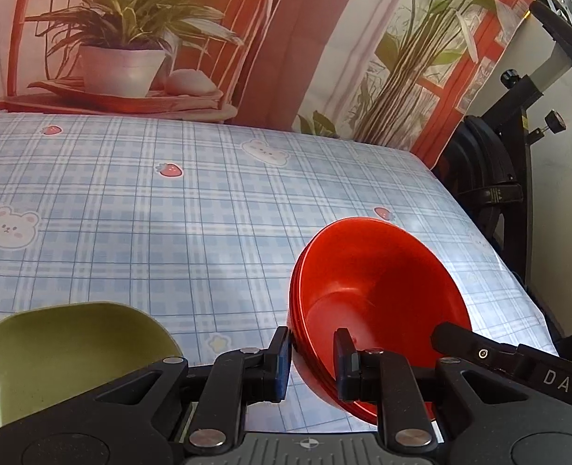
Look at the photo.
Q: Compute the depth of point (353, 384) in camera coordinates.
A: Approximately 3.8 in.
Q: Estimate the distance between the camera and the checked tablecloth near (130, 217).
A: Approximately 12.0 in.
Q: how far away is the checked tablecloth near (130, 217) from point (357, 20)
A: Approximately 18.4 in.
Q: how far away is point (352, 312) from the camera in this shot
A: Approximately 8.0 in.
